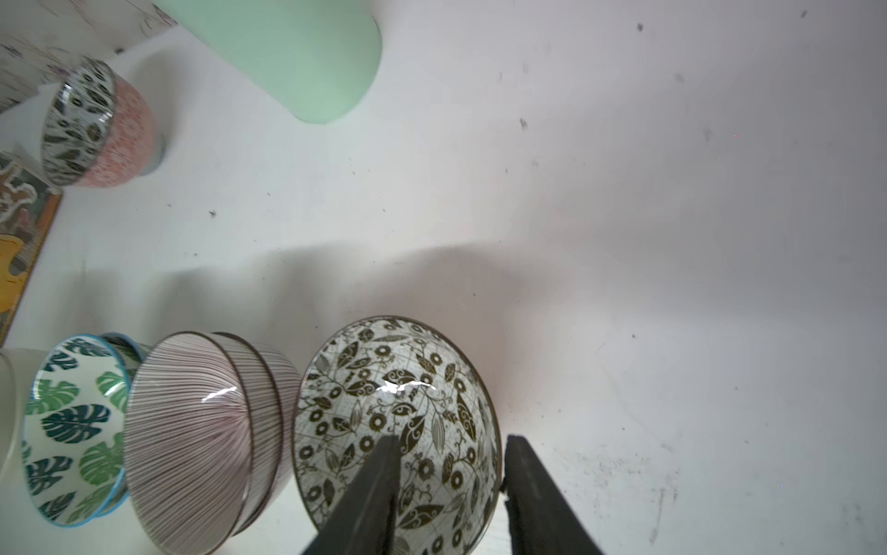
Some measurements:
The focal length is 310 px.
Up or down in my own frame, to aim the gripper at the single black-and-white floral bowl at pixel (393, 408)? Down
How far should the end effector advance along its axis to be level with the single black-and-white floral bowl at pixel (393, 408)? Around 7.3 cm
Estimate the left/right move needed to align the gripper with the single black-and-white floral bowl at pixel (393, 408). 3.3 cm to the left
